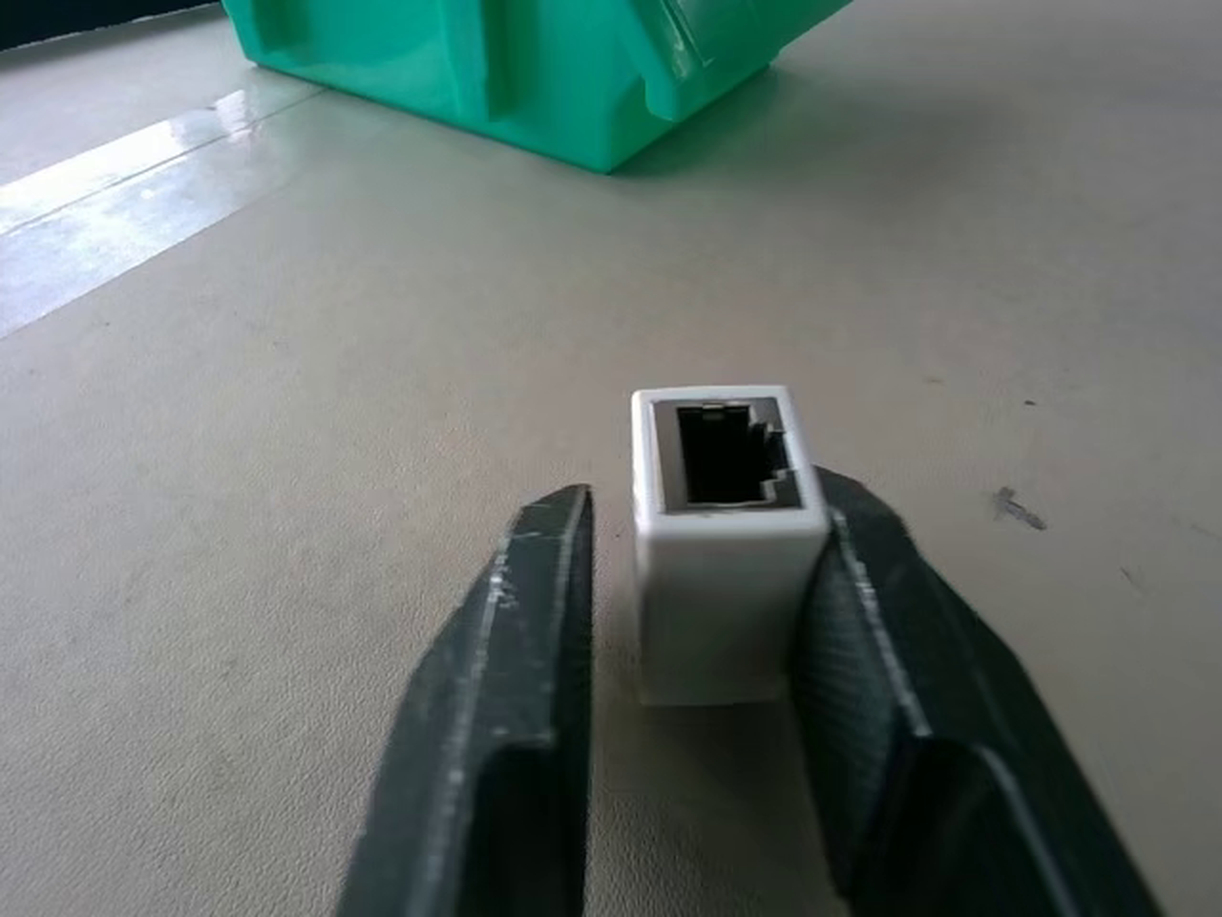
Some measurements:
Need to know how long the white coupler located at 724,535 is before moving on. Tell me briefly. 4 cm end to end.
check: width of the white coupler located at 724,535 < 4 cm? yep
